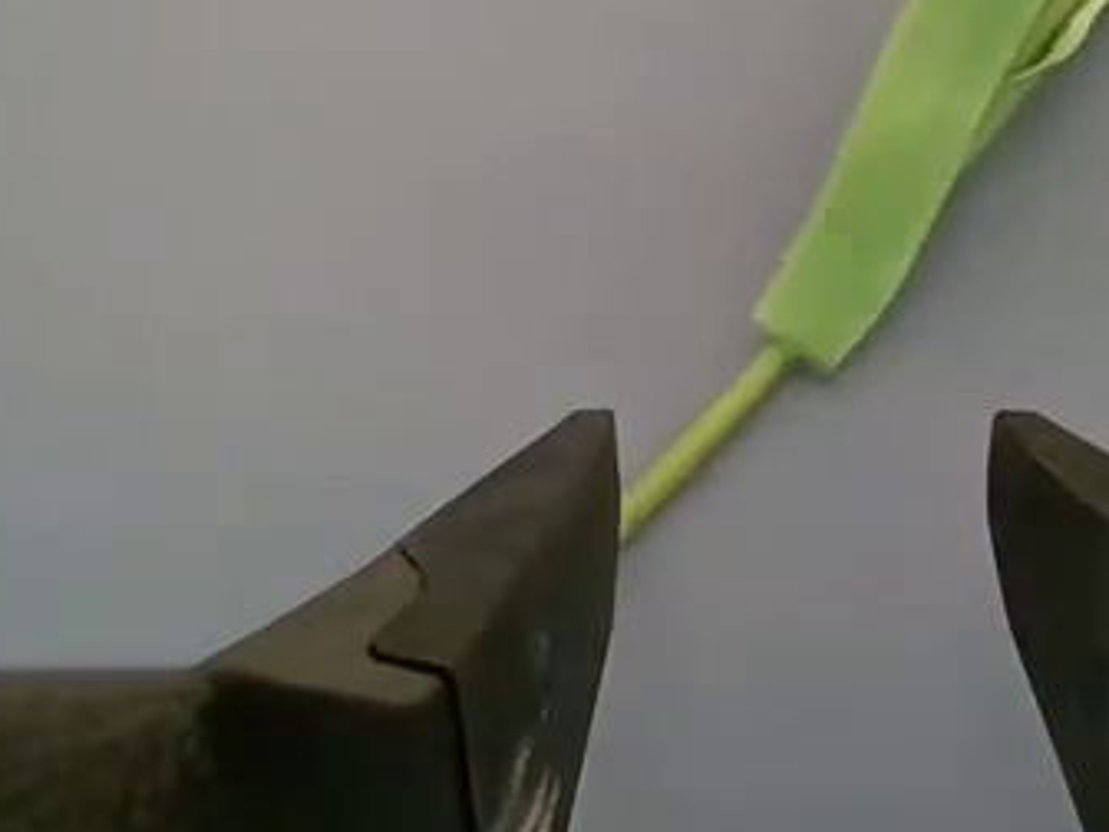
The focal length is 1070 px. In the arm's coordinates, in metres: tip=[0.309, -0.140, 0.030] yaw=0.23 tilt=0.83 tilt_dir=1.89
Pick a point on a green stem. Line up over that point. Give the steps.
Green stem: pixel (704, 437)
Going straight down, the gripper lands at: (814, 536)
Gap right in the picture ~ -0.014 m
Gap up in the picture ~ 0.014 m
Picture right, in the arm's axes = (cos(yaw), sin(yaw)) = (cos(0.23), sin(0.23)) = (0.974, 0.228)
Picture up, in the arm's axes = (-sin(yaw), cos(yaw)) = (-0.228, 0.974)
Move = gap right * picture right + gap up * picture up = -0.014 * (0.974, 0.228) + 0.014 * (-0.228, 0.974) = (-0.017, 0.010) m
Target = tip + move = (0.309, -0.140) + (-0.017, 0.010) = (0.292, -0.130) m
Length of the move = sqrt((-0.017)**2 + 0.010**2) = 0.01972 m
Lined up to begin with (within 0.02 m)? 0.01972 < 0.02, so yes
